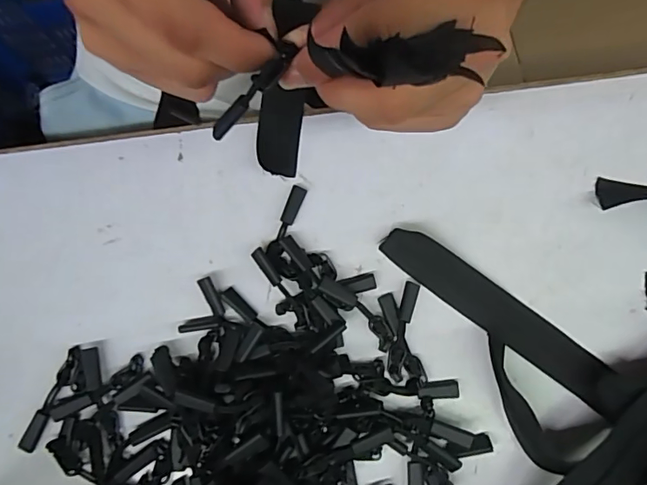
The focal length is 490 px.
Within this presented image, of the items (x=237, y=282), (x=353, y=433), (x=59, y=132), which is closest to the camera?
(x=353, y=433)

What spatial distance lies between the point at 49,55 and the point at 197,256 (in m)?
1.138

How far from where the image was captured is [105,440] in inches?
10.62

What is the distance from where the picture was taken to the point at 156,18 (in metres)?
0.168

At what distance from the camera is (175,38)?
0.562 feet

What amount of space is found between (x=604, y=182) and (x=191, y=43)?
25.4 centimetres

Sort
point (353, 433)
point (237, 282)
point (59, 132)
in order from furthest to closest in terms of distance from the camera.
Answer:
point (59, 132)
point (237, 282)
point (353, 433)

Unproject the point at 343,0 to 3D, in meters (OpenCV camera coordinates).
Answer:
(0.008, -0.098, 0.197)

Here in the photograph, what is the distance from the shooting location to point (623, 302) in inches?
11.38

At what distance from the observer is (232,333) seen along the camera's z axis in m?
0.279

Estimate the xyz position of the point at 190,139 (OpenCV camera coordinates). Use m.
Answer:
(-0.082, -0.064, 0.301)

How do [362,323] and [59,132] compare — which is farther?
[59,132]

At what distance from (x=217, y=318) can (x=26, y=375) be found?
113mm

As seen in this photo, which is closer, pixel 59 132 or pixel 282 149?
pixel 282 149

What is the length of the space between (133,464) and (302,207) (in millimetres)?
173

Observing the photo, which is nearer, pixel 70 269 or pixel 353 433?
pixel 353 433

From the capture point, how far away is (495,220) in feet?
0.967

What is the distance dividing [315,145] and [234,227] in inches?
2.79

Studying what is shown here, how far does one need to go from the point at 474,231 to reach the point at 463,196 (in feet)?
0.073

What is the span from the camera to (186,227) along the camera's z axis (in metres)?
0.294

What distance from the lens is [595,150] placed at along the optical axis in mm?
304

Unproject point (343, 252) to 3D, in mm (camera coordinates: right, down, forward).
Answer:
(12, 6, 293)

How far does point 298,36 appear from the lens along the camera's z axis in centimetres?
18.9
